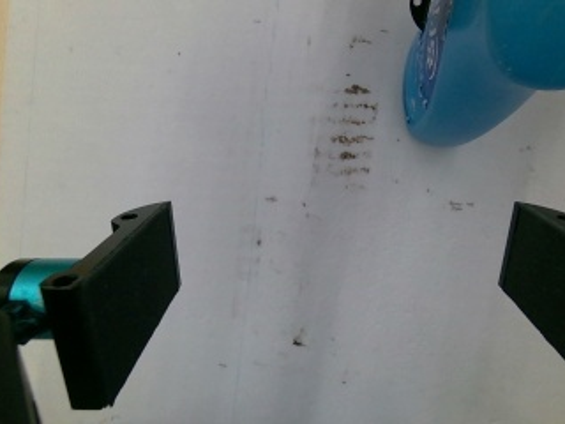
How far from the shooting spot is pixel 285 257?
10.70 inches

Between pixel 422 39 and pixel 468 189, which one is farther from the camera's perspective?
pixel 468 189

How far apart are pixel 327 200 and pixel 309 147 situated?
0.039 metres

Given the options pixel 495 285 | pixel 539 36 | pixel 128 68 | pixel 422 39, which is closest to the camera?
pixel 539 36

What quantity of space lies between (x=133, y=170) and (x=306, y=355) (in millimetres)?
184

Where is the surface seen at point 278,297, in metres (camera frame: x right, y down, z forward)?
(-0.003, 0.061, 0.273)

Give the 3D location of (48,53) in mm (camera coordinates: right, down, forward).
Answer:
(-174, -118, 296)

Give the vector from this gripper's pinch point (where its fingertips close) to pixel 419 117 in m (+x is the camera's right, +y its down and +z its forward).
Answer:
(0.065, -0.063, 0.109)

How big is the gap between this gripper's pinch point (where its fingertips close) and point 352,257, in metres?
0.157

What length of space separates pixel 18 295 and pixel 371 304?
8.82 inches

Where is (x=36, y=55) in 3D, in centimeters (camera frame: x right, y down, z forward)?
(-18.4, -11.7, 29.7)

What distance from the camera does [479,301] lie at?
252mm

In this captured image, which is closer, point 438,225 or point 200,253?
point 438,225

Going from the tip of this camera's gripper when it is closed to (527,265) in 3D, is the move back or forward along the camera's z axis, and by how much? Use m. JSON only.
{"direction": "back", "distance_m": 0.020}

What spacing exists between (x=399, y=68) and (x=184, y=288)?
0.218 meters

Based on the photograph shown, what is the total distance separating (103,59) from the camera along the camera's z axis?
0.289 m

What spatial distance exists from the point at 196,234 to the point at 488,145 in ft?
0.692

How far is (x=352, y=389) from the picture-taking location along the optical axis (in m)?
0.268

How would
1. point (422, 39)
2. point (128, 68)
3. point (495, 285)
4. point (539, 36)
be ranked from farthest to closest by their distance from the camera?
point (128, 68) → point (495, 285) → point (422, 39) → point (539, 36)

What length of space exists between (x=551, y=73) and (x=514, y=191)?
0.161m

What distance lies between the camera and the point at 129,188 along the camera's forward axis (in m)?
0.289

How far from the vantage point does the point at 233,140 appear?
0.903 feet

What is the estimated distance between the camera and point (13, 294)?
3.00 inches

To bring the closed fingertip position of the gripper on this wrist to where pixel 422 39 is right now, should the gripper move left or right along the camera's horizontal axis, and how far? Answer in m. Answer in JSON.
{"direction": "right", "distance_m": 0.060}

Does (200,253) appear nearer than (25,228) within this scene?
Yes

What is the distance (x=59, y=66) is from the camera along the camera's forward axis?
11.60 inches

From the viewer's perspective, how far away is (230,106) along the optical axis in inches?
10.82
